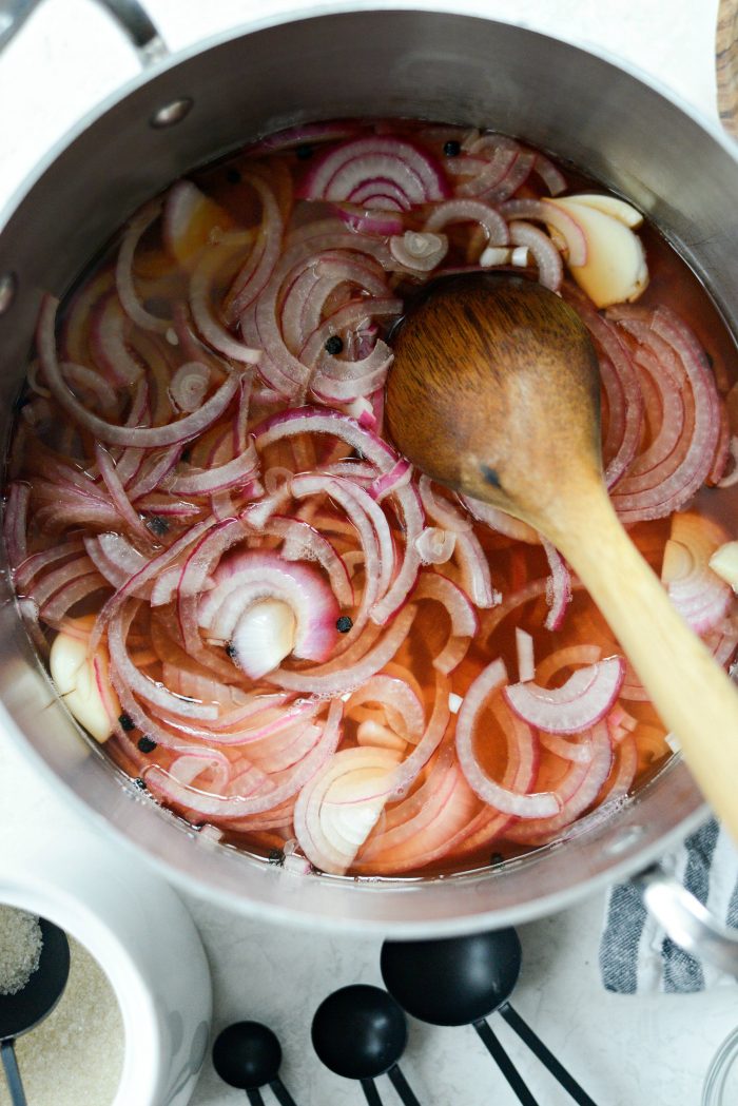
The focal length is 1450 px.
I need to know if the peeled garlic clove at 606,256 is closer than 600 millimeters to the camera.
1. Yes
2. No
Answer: 1. Yes
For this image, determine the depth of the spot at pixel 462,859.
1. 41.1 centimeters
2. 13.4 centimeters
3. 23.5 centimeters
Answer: 1. 41.1 centimeters
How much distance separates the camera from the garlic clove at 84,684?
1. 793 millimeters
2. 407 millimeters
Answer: 2. 407 millimeters
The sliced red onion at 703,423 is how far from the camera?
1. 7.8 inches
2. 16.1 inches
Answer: 2. 16.1 inches
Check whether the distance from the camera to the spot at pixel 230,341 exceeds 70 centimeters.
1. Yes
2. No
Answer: 2. No
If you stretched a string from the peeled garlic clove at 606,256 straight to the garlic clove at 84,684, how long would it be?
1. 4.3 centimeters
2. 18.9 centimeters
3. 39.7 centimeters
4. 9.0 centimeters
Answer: 2. 18.9 centimeters
